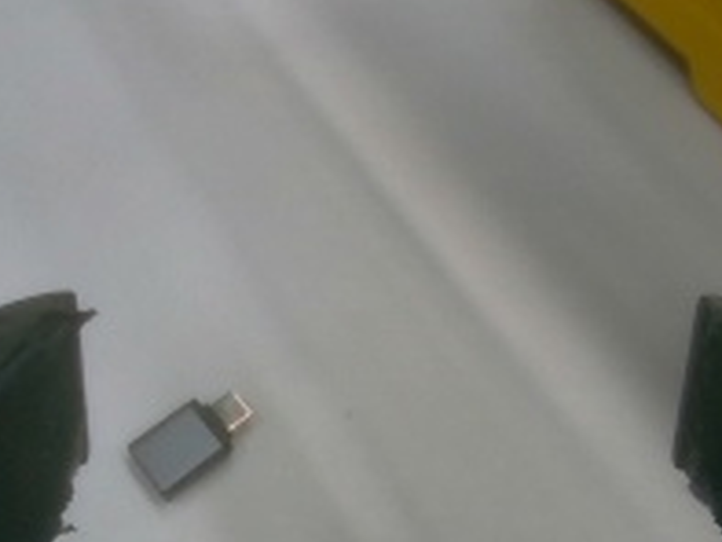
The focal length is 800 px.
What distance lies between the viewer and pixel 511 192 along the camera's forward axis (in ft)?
0.727

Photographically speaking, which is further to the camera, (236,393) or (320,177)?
(320,177)

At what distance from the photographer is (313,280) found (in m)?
0.200

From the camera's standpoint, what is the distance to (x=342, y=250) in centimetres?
20.5

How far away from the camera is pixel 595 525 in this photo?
0.585ft

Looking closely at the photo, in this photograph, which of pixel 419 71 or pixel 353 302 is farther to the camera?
pixel 419 71

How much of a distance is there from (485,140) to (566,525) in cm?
10.7

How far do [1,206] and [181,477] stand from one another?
0.284 ft

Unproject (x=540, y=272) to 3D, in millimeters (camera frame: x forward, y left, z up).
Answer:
(210, -46, -1)

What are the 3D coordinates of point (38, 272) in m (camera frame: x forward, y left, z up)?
(0.191, 0.079, 0.000)

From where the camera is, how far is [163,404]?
0.586 ft

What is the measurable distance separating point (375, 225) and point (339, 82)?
0.166 ft

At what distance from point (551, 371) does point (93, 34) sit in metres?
0.161

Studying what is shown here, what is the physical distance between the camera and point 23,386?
7.6 cm

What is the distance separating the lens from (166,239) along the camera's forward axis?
20.0cm

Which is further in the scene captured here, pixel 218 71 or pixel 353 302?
pixel 218 71

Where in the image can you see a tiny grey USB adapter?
[188, 444]

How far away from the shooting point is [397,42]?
0.803 feet
